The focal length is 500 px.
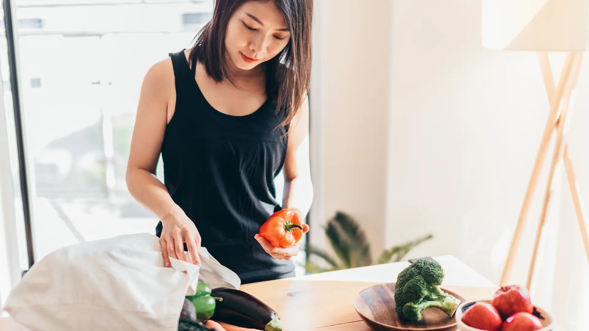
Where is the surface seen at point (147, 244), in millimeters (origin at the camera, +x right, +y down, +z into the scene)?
(-333, 180, 1135)

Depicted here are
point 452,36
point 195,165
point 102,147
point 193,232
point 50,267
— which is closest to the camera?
point 50,267

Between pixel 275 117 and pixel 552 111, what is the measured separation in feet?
3.71

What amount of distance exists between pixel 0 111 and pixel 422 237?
7.76 feet

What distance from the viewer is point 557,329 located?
2.33 m

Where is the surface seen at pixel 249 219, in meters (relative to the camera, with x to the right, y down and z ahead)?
(-0.14, 0.17, 1.53)

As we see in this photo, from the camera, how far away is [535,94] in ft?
8.54

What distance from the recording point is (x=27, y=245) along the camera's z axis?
299cm

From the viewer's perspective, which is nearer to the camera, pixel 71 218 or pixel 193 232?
pixel 193 232

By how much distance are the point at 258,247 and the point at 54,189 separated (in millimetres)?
2089

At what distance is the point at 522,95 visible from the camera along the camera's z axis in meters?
2.61

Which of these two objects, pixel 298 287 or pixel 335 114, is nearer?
pixel 298 287

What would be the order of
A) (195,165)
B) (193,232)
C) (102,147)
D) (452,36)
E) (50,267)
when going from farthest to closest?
(102,147), (452,36), (195,165), (193,232), (50,267)

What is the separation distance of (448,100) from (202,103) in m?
1.61

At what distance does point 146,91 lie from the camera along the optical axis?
1.37 meters

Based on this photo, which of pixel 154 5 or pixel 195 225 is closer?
pixel 195 225

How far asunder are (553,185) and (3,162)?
2691mm

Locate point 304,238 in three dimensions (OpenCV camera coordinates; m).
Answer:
(0.06, 0.46, 3.13)

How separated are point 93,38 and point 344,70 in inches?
56.2

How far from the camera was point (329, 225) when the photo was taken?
2891 millimetres

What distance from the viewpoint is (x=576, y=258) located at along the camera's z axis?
2.26 metres

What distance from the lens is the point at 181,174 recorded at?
1.46 m

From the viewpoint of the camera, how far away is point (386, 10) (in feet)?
8.80
